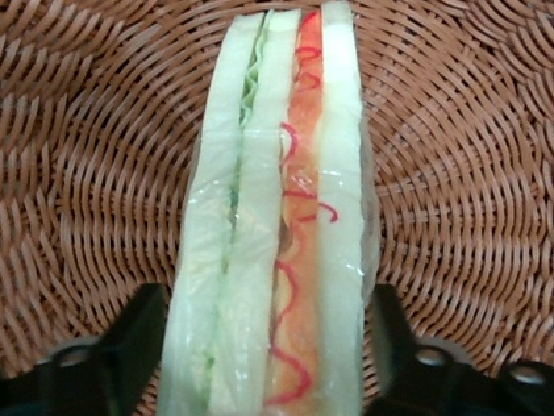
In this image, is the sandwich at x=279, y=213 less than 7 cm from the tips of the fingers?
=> yes
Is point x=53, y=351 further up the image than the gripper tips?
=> no
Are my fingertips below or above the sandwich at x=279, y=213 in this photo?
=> below
